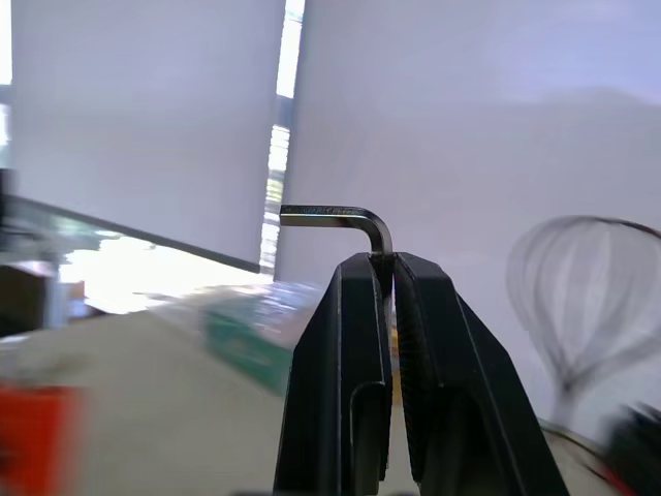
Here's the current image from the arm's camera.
| pixel of the loose hex key | (346, 219) |
| distance camera to pixel (303, 91) | 78cm |
| 3D dist pixel (286, 125) to pixel (262, 119) | 6cm |
